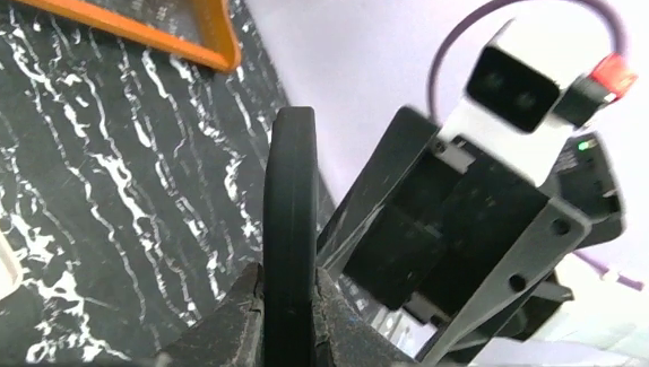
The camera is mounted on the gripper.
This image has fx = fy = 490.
[INFO] distance camera to the spot at pixel x=176, y=329: 40.1 cm
[INFO] camera-to-spot at pixel x=198, y=29 distance: 58.7 cm
[INFO] estimated 3D distance, the spot at pixel x=426, y=72 to the spot at pixel x=390, y=11: 10.3 cm
